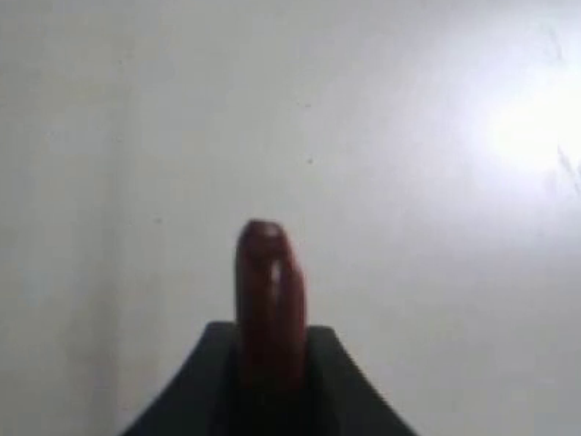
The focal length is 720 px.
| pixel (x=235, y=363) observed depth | 10 cm. |
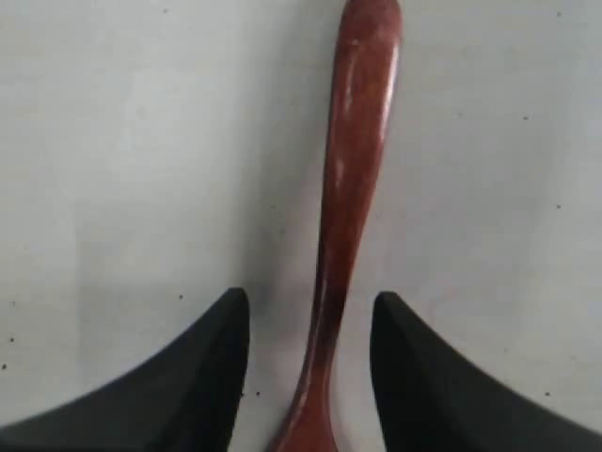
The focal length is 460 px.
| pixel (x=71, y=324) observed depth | 13 cm. |
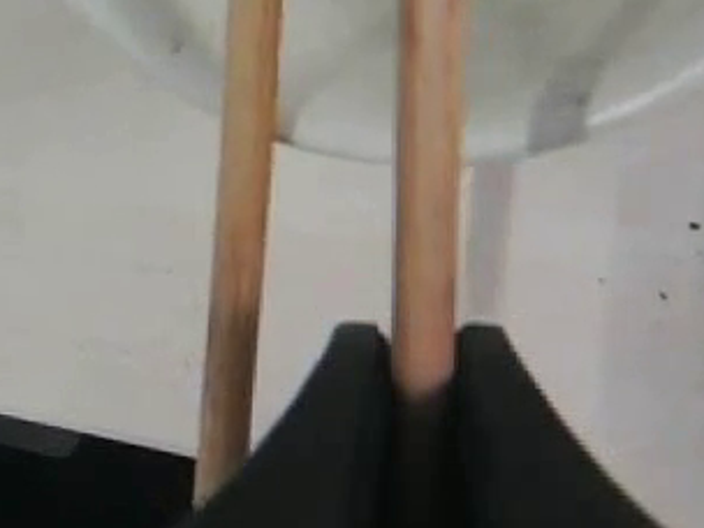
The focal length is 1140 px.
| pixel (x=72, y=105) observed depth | 22 cm. |
